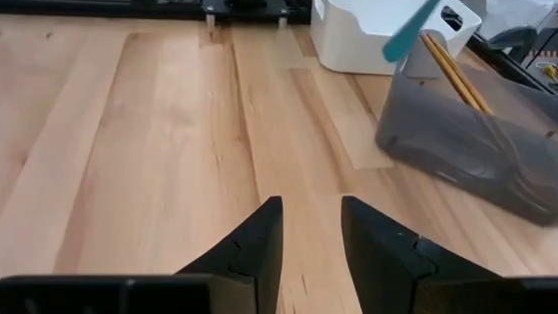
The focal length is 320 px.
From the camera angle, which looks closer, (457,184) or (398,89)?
(398,89)

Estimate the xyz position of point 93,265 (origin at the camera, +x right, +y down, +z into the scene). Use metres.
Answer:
(-0.120, 0.070, 0.211)

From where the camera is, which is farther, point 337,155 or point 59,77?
point 59,77

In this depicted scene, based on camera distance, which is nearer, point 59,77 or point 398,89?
point 398,89

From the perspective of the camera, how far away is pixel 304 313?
0.205 meters

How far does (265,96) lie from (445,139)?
189 millimetres

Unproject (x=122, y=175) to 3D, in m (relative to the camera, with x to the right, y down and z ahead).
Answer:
(-0.126, 0.015, 0.264)

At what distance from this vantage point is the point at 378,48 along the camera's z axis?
387 millimetres

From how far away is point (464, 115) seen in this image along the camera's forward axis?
0.810 ft

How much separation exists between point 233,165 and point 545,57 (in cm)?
308.4

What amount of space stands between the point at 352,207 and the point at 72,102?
1.063ft

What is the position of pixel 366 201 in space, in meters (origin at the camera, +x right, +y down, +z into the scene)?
(0.075, 0.038, 0.273)

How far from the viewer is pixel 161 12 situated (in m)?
0.456

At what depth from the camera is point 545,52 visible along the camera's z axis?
8.146ft

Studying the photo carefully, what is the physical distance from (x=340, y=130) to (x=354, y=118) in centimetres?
2.9

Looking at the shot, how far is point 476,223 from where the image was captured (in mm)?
269

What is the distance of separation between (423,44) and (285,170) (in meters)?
0.197

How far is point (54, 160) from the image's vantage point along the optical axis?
0.267 metres

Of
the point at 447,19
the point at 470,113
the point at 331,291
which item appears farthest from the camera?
the point at 447,19

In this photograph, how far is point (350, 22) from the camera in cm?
36.4

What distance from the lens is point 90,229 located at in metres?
0.229

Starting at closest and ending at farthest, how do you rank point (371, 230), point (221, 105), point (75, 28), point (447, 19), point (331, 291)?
point (371, 230)
point (331, 291)
point (221, 105)
point (75, 28)
point (447, 19)

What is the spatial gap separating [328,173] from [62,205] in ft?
0.692
